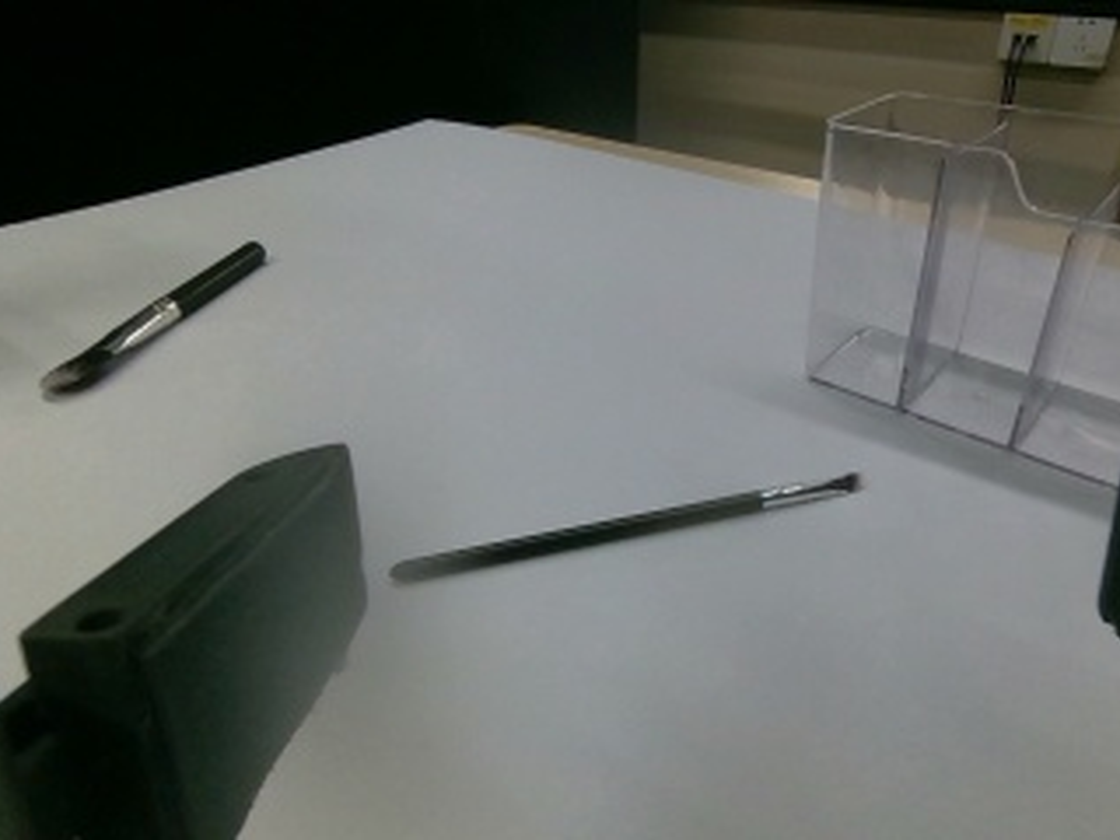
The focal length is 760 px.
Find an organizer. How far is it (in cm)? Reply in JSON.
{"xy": [1041, 236], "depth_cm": 22.4}
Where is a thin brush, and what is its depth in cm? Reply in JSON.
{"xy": [505, 551], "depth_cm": 22.9}
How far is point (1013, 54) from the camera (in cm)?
130.9
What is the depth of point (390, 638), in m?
0.204
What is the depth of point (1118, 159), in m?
0.256
